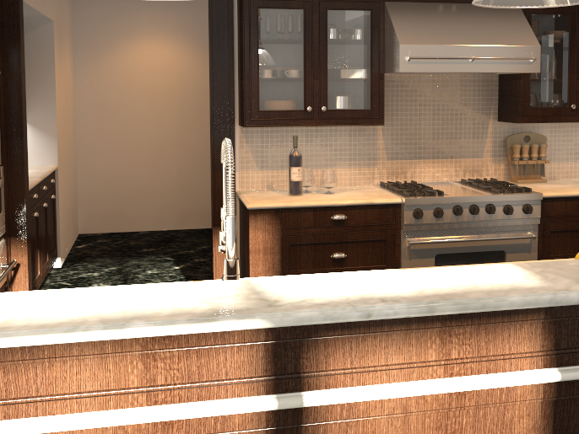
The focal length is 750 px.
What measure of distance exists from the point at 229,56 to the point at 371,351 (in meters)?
3.38

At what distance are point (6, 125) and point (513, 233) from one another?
3.21 metres

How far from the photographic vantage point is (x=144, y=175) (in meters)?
8.31

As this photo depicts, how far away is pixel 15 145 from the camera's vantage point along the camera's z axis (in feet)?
15.3

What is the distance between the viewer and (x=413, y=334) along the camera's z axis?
1729mm

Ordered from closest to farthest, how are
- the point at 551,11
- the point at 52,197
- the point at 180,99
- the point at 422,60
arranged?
the point at 422,60 → the point at 551,11 → the point at 52,197 → the point at 180,99

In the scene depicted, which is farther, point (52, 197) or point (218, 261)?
point (52, 197)

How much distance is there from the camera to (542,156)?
203 inches

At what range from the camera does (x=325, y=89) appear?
462 cm

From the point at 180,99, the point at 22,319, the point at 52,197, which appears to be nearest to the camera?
the point at 22,319

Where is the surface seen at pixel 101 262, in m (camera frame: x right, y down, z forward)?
(-1.70, 0.40, 6.95)

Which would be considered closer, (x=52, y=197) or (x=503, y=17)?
(x=503, y=17)

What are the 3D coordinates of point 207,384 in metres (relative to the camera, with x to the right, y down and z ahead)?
(-0.17, 0.36, 1.65)

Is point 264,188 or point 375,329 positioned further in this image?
point 264,188

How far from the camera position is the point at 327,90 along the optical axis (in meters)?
4.63

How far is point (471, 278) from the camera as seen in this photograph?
1903mm

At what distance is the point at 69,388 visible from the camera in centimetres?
161

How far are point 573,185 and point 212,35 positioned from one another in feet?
8.61

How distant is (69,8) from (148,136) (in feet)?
5.21

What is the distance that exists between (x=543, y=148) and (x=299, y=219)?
6.33 feet

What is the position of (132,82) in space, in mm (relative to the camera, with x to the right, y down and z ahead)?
(-1714, -1473, 8113)

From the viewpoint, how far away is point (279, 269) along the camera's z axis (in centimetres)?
445

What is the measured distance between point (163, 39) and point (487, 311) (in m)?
6.97
